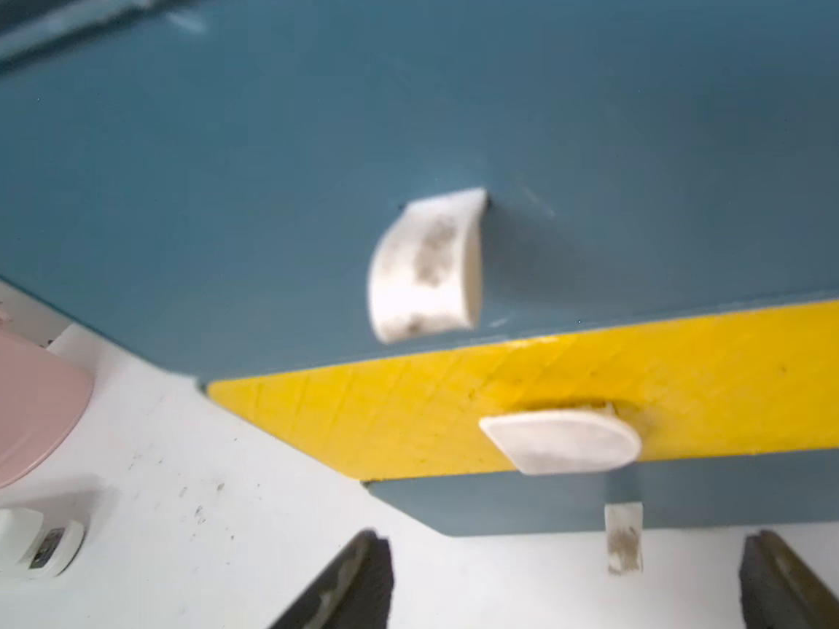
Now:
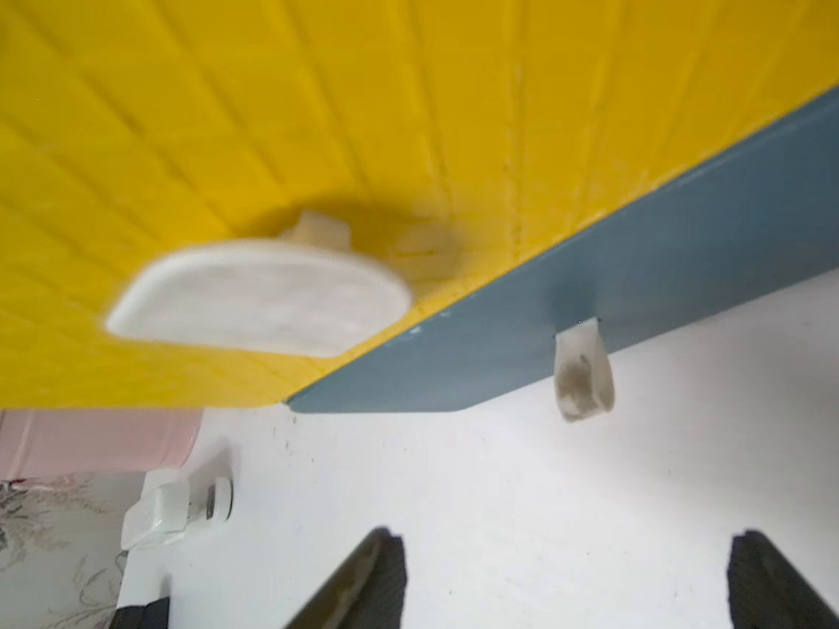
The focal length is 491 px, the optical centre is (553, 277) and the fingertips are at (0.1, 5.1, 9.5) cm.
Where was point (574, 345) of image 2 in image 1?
[624, 517]
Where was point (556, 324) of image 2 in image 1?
[606, 498]
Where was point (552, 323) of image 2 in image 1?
[604, 496]
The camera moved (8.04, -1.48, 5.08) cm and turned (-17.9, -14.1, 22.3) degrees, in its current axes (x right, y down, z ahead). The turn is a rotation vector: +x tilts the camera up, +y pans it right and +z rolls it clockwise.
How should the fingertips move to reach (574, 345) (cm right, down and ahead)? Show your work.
Same point in image 1: (624, 517)
Lens distortion: small
Without the rotation = (624, 517) rotated by (17.9, 14.1, -22.3) degrees = (799, 296)
Shift in x = 799 - 574 = 225 px
Pixels from centre = 799 - 553 = 246 px
Depth = (focal length × move right - pixels from centre × move ahead) / shift = (491 × 8.04 - 246 × 5.08) / 225 = (3947.64 - 1249.68) / 225 = 2697.96 / 225 = 12.0 cm
Right of the camera ≈ 0.5 cm
Down from the camera ≈ 1.5 cm
From the fingertips = (right, down, depth) - fingertips = (0.5, 1.5, 12.0) - (0.1, 5.1, 9.5) = (0.4, -3.6, 2.5) cm
Would the fingertips close on that exact spot? no
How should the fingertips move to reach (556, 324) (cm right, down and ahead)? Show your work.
Same point in image 1: (606, 498)
Lens distortion: small
Without the rotation = (606, 498) rotated by (17.9, 14.1, -22.3) degrees = (775, 285)
Shift in x = 775 - 556 = 219 px
Pixels from centre = 775 - 553 = 222 px
Depth = (focal length × move right - pixels from centre × move ahead) / shift = (491 × 8.04 - 222 × 5.08) / 219 = (3947.64 - 1127.76) / 219 = 2819.88 / 219 = 12.9 cm
Right of the camera = (x - centre x) × depth / focal length = (556 - 553) × 12.9 / 491 = 0.1 cm
Down from the camera = (y - centre y) × depth / focal length = (324 - 277) × 12.9 / 491 = 1.2 cm
From the fingertips = (right, down, depth) - fingertips = (0.1, 1.2, 12.9) - (0.1, 5.1, 9.5) = (0.0, -3.9, 3.4) cm
Would the fingertips close on that exact spot? no
